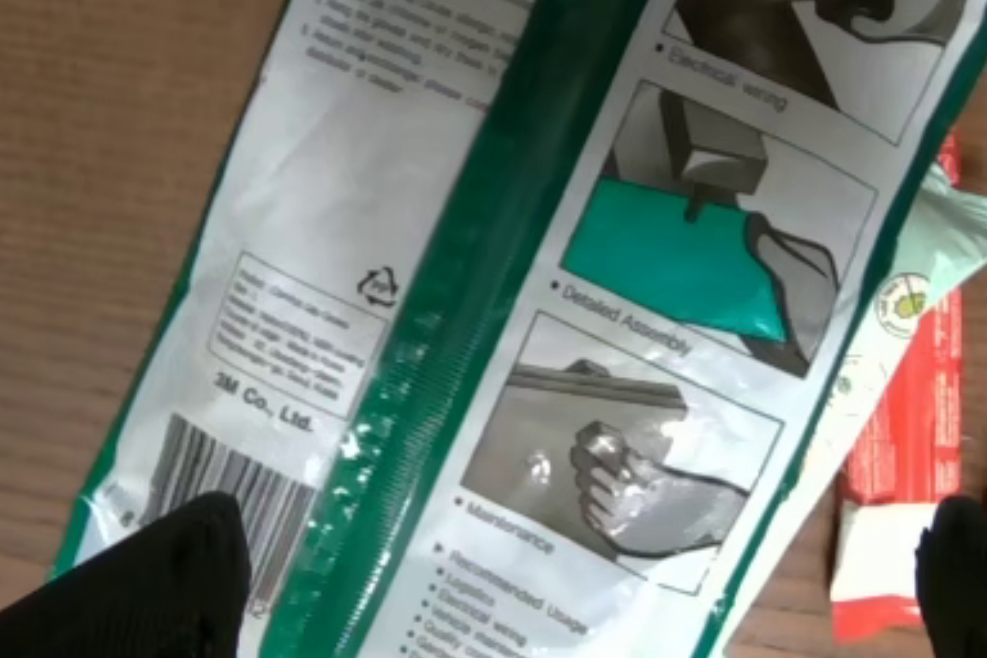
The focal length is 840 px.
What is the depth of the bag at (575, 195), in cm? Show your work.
Actual span ≈ 12.5 cm
Opposite edges: (270, 51), (848, 325)
Span in the image = √((848 - 270)² + (325 - 51)²) = 640 px
Depth = focal length × actual span / span in the image = 840 × 12.5 / 640 = 16.4 cm
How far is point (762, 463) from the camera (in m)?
0.153
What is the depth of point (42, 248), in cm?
18.1
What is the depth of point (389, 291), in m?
0.158
